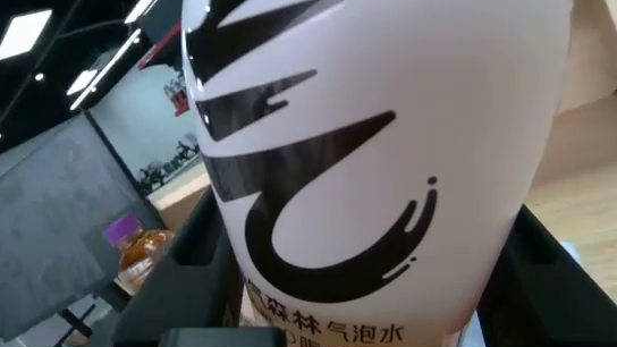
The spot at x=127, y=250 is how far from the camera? 0.360 meters
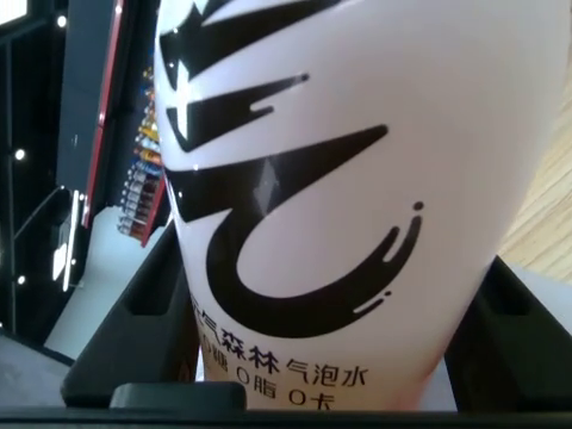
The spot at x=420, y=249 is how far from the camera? 0.062 meters
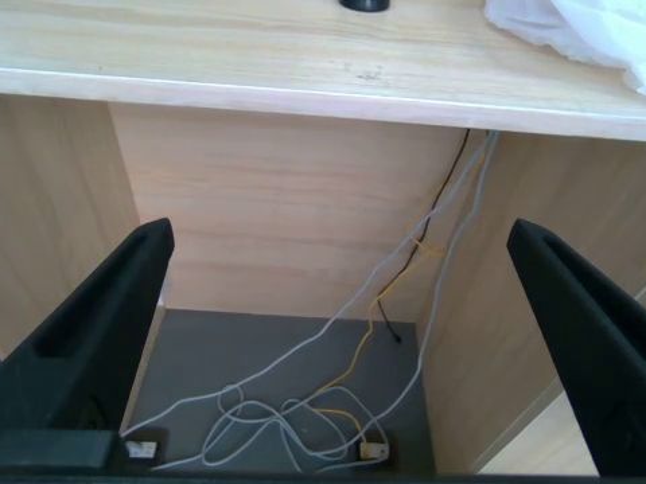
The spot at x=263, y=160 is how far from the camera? 0.933 meters
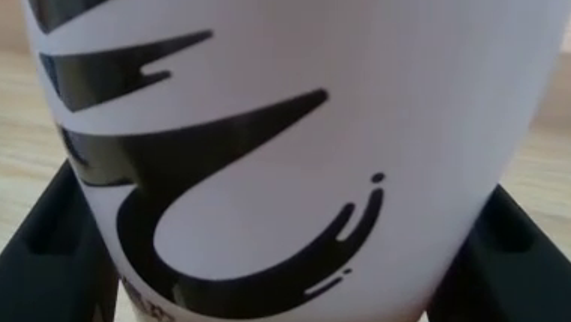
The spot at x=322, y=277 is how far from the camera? 0.070 meters
